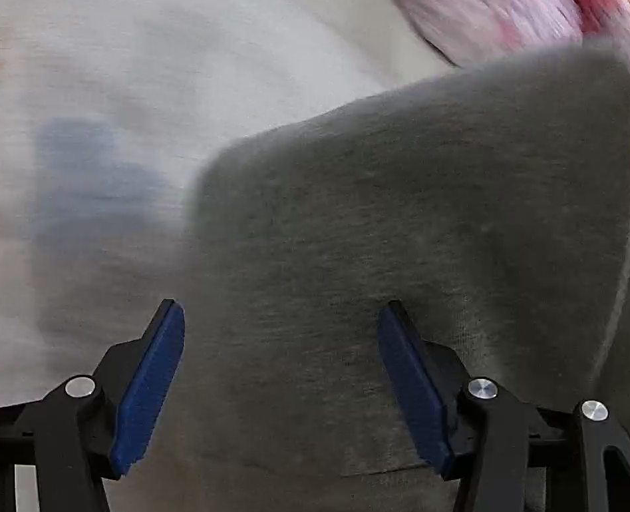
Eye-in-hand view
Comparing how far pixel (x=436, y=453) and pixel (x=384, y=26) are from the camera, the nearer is pixel (x=436, y=453).
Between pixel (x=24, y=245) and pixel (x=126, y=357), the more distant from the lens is pixel (x=24, y=245).
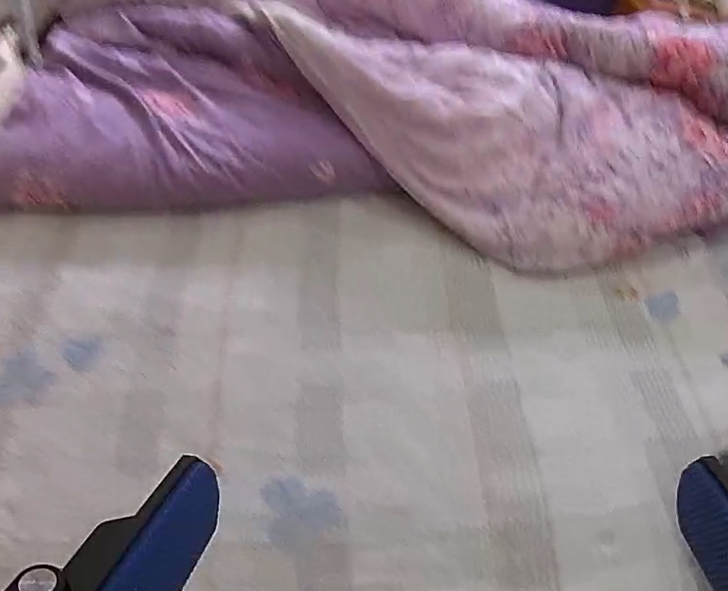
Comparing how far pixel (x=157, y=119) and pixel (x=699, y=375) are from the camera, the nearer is pixel (x=699, y=375).
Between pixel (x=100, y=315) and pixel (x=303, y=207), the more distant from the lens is pixel (x=303, y=207).
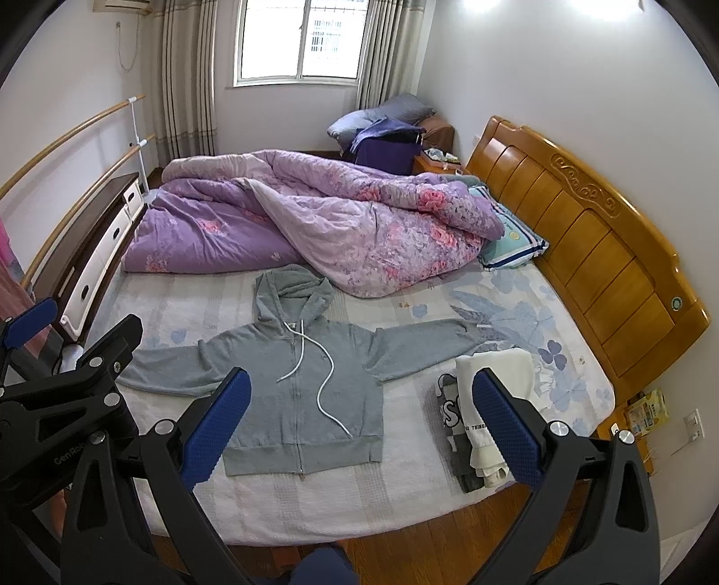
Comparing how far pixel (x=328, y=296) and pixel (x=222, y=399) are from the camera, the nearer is pixel (x=222, y=399).
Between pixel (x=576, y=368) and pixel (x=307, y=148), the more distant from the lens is pixel (x=307, y=148).
